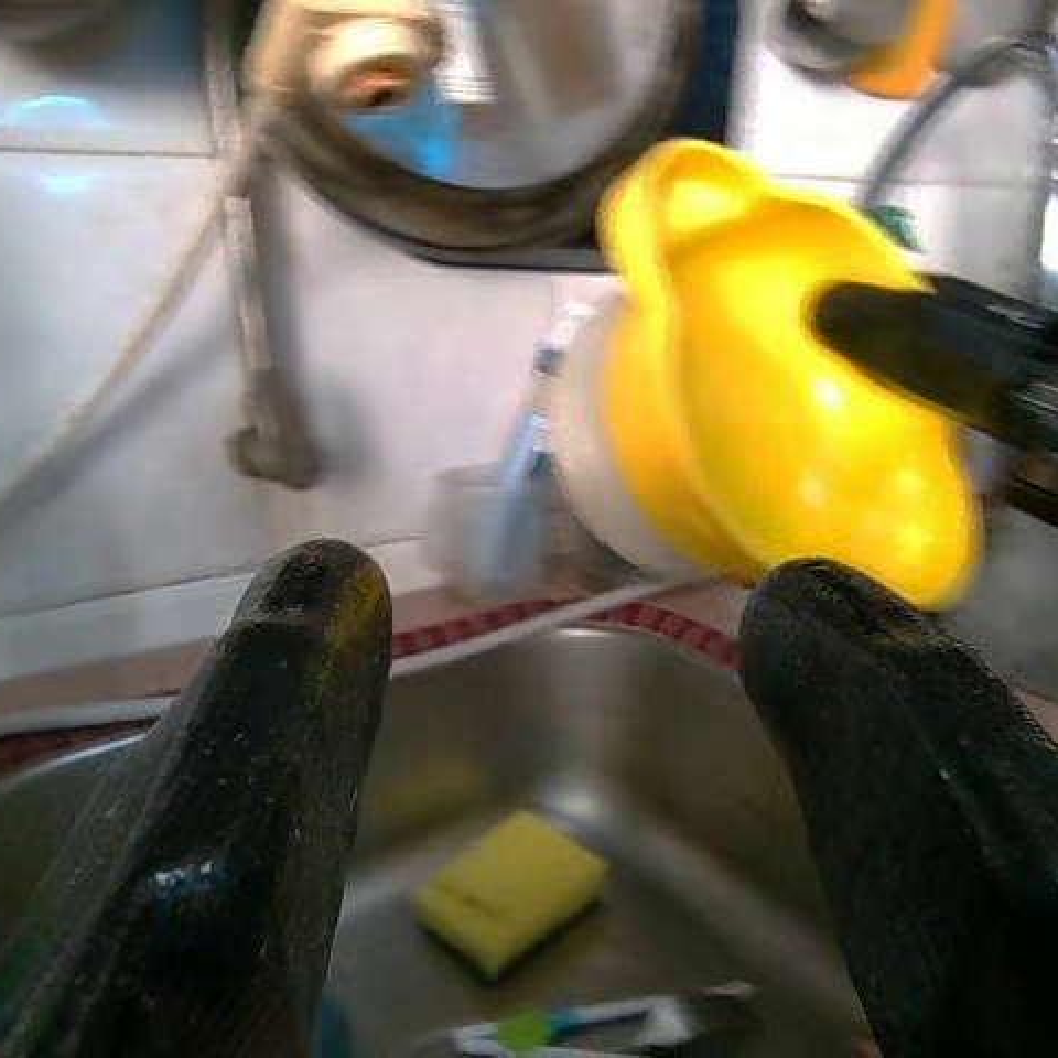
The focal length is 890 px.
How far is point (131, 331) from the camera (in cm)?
47.1
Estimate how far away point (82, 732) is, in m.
0.424
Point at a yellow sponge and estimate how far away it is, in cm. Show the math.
Location: (512, 889)
Endpoints: (445, 946), (575, 841)
Span in pixels = √((575 − 445)² + (946 − 841)²) = 167 px
Real span ≈ 9.7 cm
Distance = focal length × real span / span in pixels = 890 × 9.7 / 167 = 51.7 cm
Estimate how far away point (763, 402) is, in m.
0.257
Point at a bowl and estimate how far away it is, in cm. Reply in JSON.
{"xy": [763, 375], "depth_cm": 25.8}
